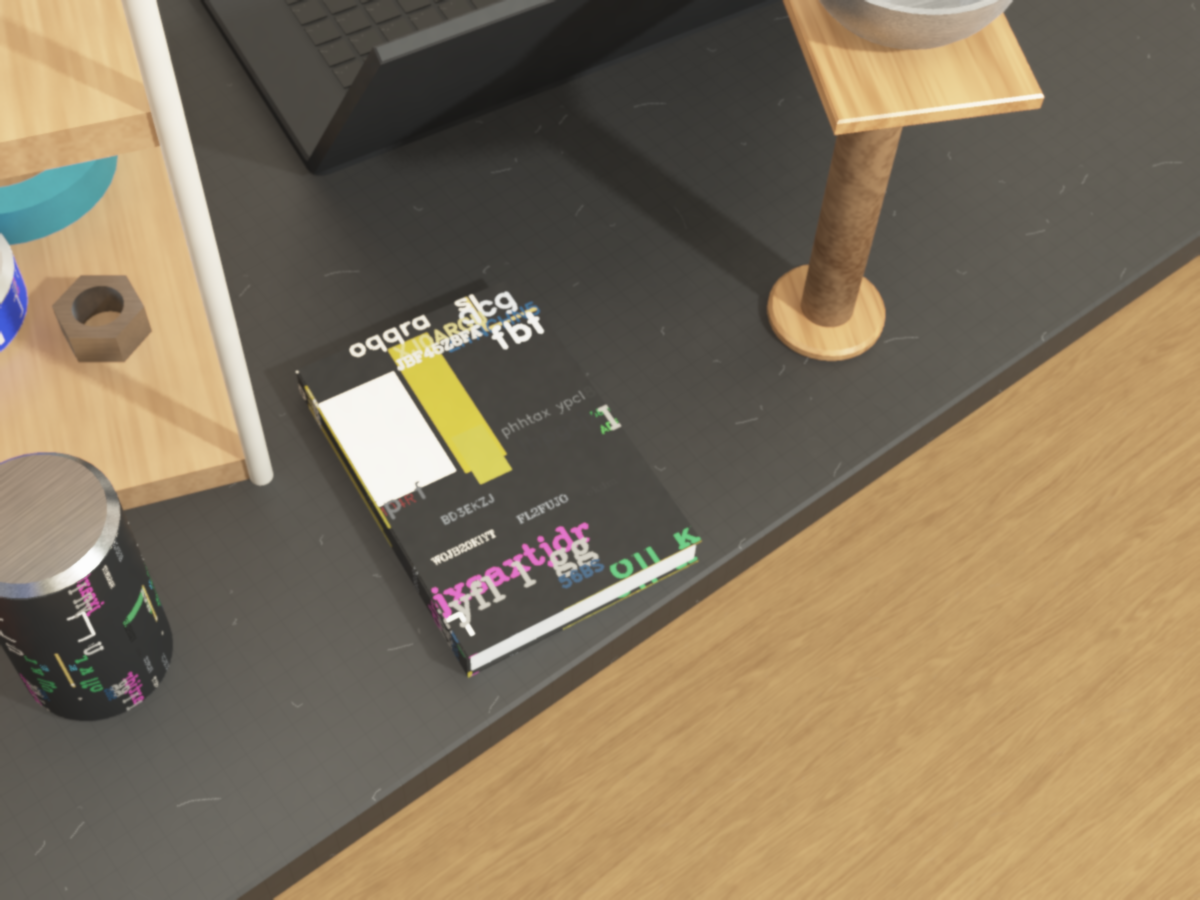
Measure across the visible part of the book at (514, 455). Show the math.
Real size ≈ 12.5 cm
Endpoints: (383, 533), (603, 403)
Size in the image = sqrt((603 - 383)^2 + (533 - 403)^2) = 256 px
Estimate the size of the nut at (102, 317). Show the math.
Real size ≈ 4.8 cm
Endpoints: (80, 276), (125, 360)
Size in the image = sqrt((125 - 80)^2 + (360 - 276)^2) = 95 px
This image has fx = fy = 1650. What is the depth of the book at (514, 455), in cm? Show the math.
Depth = focal length * real size / size in the image = 1650 * 12.5 / 256 = 80.6 cm
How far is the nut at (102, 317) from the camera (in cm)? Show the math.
Depth = focal length * real size / size in the image = 1650 * 4.8 / 95 = 83.4 cm
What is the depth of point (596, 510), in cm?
76.7
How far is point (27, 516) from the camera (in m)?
0.637
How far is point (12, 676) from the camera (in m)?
0.732
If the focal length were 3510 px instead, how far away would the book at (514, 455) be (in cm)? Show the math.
Depth = focal length * real size / size in the image = 3510 * 12.5 / 256 = 171.4 cm
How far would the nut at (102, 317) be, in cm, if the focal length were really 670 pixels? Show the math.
Depth = focal length * real size / size in the image = 670 * 4.8 / 95 = 33.9 cm
